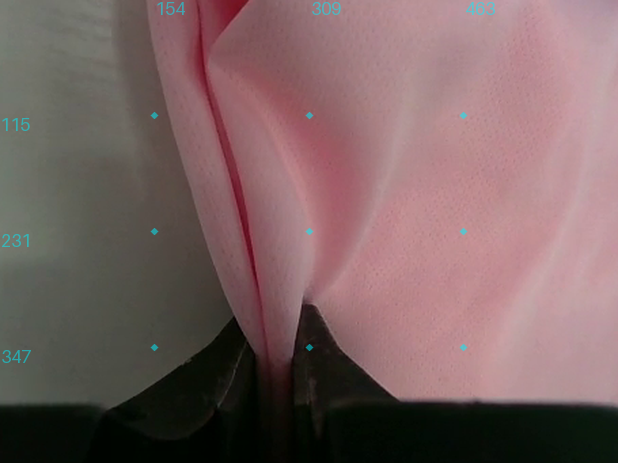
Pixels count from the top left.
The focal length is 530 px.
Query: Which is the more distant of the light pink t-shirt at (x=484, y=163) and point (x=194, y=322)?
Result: the light pink t-shirt at (x=484, y=163)
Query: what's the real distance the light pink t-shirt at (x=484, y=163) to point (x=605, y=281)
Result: 9.9 cm
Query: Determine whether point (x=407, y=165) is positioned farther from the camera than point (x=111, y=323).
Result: yes
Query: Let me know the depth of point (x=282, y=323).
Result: 12.3 cm
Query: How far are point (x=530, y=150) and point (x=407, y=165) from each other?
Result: 4.9 cm
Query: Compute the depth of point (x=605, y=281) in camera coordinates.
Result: 22.4 cm
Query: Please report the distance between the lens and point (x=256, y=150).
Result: 12.6 cm
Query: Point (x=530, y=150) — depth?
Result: 17.5 cm
